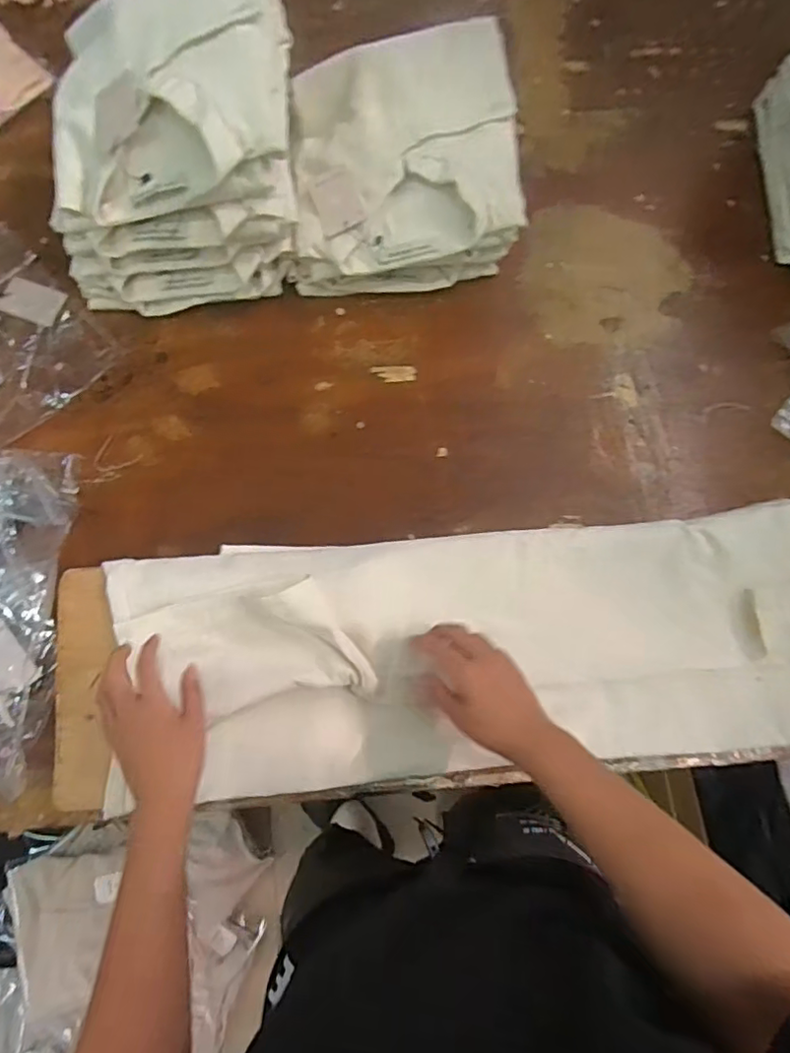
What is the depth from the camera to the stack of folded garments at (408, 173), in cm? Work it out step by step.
Edge pixels: (420, 29), (418, 292)
True size parallel to the image plane ≈ 32.2 cm
Apparent size = √((420 − 418)² + (292 − 29)²) = 263 px
Focal length ≈ 570 px
Distance from the camera = focal length × true size ÷ apparent size = 570 × 32.2 ÷ 263 = 69.8 cm
